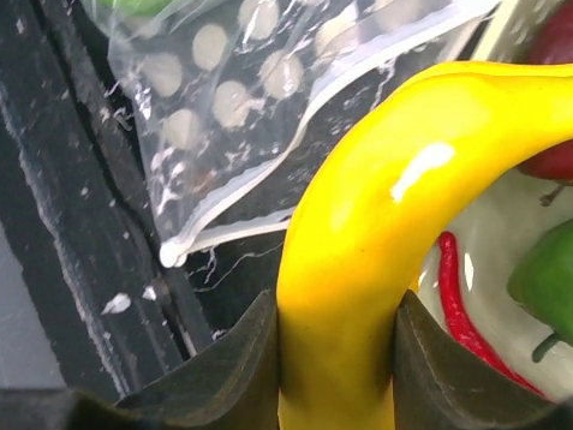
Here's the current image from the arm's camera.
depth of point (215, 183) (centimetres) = 35.3
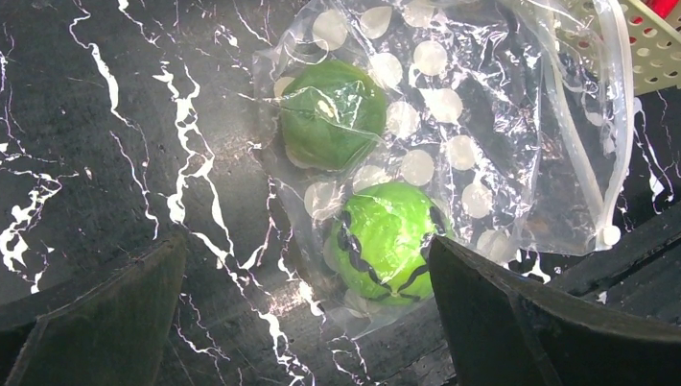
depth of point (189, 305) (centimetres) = 28.4
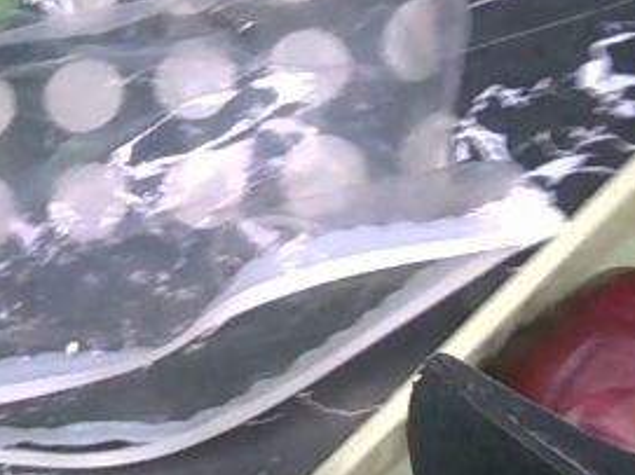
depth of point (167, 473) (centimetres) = 32.8
